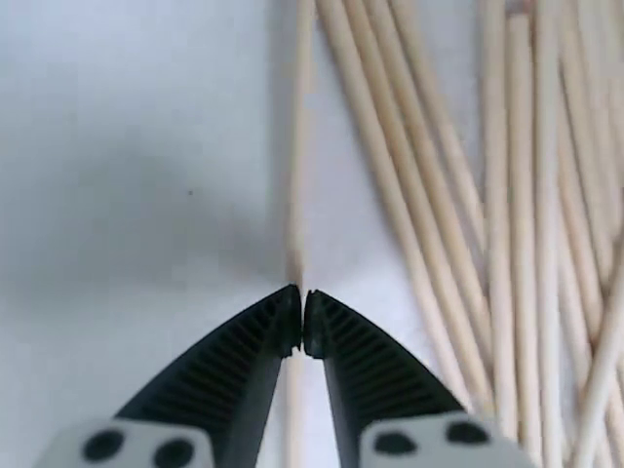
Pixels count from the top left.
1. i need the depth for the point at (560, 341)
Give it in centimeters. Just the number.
14.3
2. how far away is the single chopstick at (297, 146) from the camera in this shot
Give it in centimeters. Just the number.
12.6
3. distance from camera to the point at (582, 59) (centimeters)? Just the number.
12.8
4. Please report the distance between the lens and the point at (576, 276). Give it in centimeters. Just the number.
14.0
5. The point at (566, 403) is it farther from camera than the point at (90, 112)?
yes
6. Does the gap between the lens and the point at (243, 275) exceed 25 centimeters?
no
